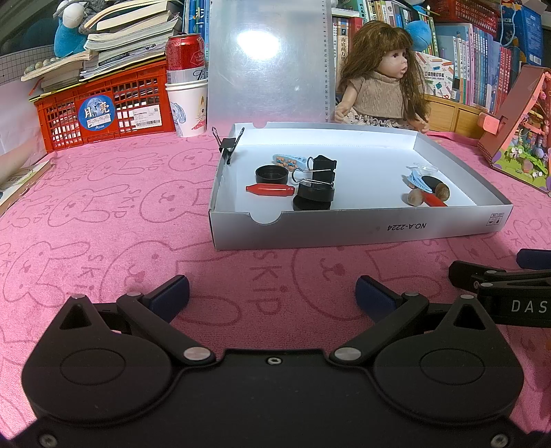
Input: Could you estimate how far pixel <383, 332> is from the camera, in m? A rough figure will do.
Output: Looks like 0.07 meters.
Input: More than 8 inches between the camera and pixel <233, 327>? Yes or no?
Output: no
